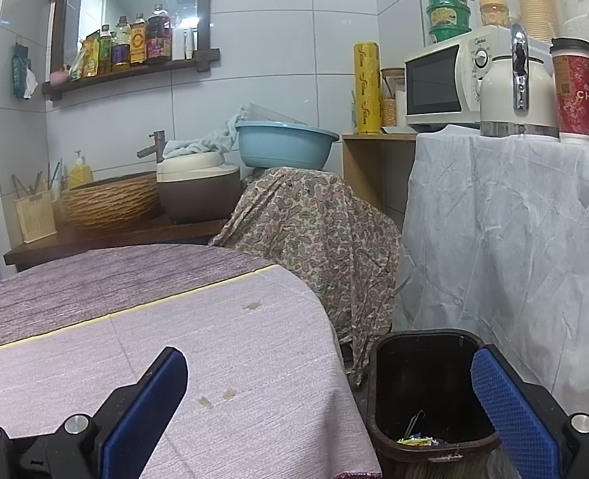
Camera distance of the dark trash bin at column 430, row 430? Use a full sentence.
From the lens, the dark trash bin at column 430, row 430 is about 681 millimetres away.
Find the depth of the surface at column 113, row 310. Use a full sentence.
The surface at column 113, row 310 sits 470 millimetres from the camera.
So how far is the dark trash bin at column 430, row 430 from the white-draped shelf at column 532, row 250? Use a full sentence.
From the dark trash bin at column 430, row 430 to the white-draped shelf at column 532, row 250 it is 473 millimetres.
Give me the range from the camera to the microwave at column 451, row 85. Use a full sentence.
From where the picture was taken, the microwave at column 451, row 85 is about 809 millimetres away.
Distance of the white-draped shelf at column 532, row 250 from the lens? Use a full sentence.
The white-draped shelf at column 532, row 250 sits 465 millimetres from the camera.
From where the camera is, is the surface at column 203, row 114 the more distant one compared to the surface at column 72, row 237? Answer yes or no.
Yes.
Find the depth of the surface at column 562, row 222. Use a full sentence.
The depth of the surface at column 562, row 222 is 409 millimetres.
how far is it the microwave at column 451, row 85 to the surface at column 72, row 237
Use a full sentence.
Taking depth into account, the microwave at column 451, row 85 and the surface at column 72, row 237 are 1209 millimetres apart.
